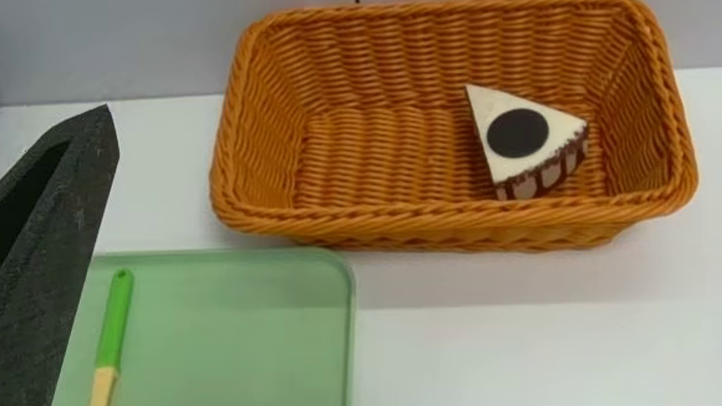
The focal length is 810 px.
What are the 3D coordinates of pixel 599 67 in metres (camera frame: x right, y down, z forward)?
(0.176, -0.100, 0.596)

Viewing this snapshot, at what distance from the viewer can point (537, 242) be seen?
542mm

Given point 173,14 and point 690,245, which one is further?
point 173,14

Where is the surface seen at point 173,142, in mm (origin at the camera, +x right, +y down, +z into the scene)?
(-154, -50, 660)

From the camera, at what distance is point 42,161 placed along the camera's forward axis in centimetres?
10.2

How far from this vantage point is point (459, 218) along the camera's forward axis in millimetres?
474

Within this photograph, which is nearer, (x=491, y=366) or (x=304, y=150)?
(x=491, y=366)

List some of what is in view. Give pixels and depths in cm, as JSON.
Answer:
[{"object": "orange basket", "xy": [346, 218], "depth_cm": 48.4}]

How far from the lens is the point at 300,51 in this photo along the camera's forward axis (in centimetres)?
61.4

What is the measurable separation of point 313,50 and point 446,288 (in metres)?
0.208

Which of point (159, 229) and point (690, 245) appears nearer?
point (690, 245)

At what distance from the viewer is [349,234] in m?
0.534

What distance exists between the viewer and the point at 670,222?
22.03 inches

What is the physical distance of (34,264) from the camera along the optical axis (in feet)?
0.295

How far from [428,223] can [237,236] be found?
177 mm

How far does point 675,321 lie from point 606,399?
0.071 meters

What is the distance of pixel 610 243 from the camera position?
55.5 cm

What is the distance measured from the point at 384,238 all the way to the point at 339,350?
0.262 feet
